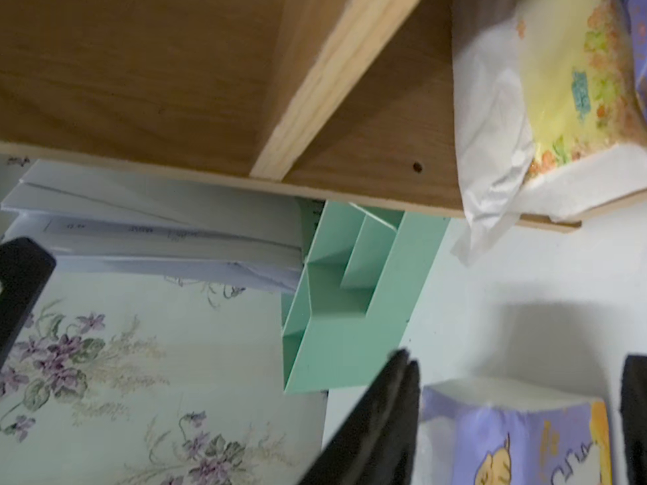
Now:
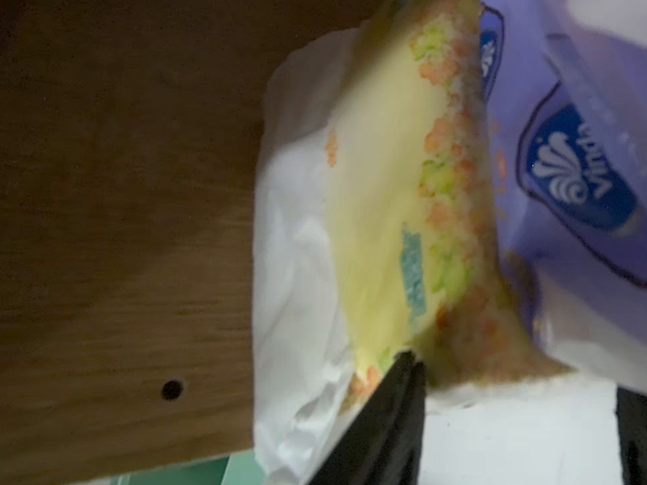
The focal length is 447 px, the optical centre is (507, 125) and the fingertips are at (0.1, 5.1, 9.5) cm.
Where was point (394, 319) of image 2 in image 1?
[566, 119]
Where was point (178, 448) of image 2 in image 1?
[423, 197]
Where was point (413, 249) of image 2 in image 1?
[580, 79]
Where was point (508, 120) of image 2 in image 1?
out of view
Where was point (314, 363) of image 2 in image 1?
[504, 157]
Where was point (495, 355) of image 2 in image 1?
[631, 129]
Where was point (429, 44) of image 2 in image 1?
out of view
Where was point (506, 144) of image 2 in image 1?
[646, 16]
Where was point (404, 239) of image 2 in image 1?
[574, 75]
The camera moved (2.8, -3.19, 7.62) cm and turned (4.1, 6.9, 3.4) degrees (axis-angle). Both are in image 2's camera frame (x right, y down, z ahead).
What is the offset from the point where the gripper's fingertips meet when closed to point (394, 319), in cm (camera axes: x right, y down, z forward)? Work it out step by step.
Match in image 1: (566, 119)
Lens distortion: small
With the camera's turn undone = (566, 119) rotated by (-4.1, -6.9, -3.4) degrees = (512, 149)
Parallax in y = 149 − 319 = -170 px
Pixels from centre = 149 − 125 = 24 px
Depth = (focal length × move down − pixels from centre × move ahead) / parallax = (447 × (-3.19) − 24 × 7.62) / (-170) = (-1425.93 − 182.88) / (-170) = -1608.81 / (-170) = 9.5 cm
Right of the camera ≈ -2.4 cm
Down from the camera ≈ 3.8 cm
From the fingertips = (right, down, depth) − fingertips = (-2.4, 3.8, 9.5) − (0.1, 5.1, 9.5) = (-2.5, -1.3, 0.0) cm
Between the fingers? maybe
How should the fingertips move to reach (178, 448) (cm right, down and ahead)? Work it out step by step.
Match in image 1: (423, 197)
Lens distortion: small
With the camera's turn undone = (423, 197) rotated by (-4.1, -6.9, -3.4) degrees = (370, 240)
Parallax in y = 240 − 448 = -208 px
Pixels from centre = 240 − 125 = 115 px
Depth = (focal length × move down − pixels from centre × move ahead) / parallax = (447 × (-3.19) − 115 × 7.62) / (-208) = (-1425.93 − 876.3) / (-208) = -2302.23 / (-208) = 11.1 cm
Right of the camera ≈ -8.2 cm
Down from the camera ≈ 7.5 cm
From the fingertips = (right, down, depth) − fingertips = (-8.2, 7.5, 11.1) − (0.1, 5.1, 9.5) = (-8.3, 2.4, 1.6) cm
Between the fingers? no
